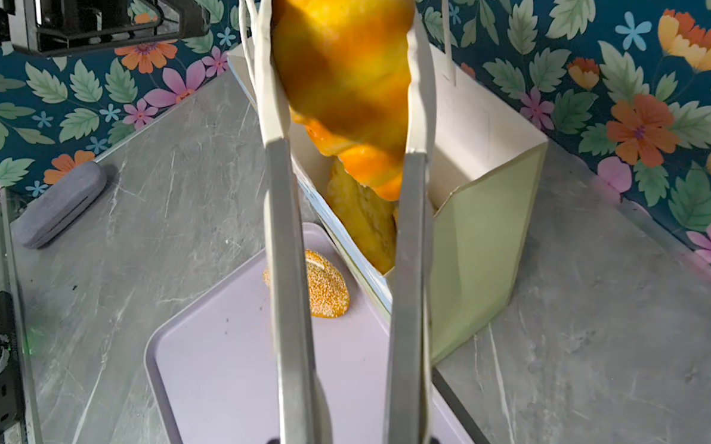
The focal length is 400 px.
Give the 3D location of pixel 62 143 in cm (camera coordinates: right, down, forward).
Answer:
(-53.6, -13.5, 72.9)

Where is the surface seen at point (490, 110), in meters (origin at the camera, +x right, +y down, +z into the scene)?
(0.079, -0.062, 0.241)

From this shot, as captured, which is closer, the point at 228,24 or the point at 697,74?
the point at 697,74

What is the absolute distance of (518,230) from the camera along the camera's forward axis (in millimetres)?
281

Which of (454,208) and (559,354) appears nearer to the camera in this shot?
(454,208)

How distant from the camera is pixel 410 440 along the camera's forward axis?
80mm

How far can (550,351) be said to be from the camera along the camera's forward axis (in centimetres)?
41.0

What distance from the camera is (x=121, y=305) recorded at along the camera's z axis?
55.0 cm

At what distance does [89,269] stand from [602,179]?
71.2 cm

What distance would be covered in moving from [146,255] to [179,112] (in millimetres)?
261

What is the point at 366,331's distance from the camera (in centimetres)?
45.5

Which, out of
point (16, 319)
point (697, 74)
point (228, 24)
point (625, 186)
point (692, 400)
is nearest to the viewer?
point (697, 74)

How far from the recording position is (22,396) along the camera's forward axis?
51.5 centimetres

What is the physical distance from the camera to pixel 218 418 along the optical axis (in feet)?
1.466

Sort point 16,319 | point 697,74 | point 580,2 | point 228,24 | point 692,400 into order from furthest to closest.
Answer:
point 228,24 > point 16,319 > point 580,2 > point 692,400 > point 697,74

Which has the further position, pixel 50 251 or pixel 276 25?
pixel 50 251

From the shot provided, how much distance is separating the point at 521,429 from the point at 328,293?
226mm

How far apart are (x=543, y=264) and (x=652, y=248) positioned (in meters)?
0.110

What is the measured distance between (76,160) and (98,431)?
19.74 inches

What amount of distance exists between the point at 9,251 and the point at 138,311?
0.299 meters

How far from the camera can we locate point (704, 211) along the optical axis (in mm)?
404

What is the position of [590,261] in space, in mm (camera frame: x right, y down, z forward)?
(254, 40, 441)

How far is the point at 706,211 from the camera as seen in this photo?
15.84 inches
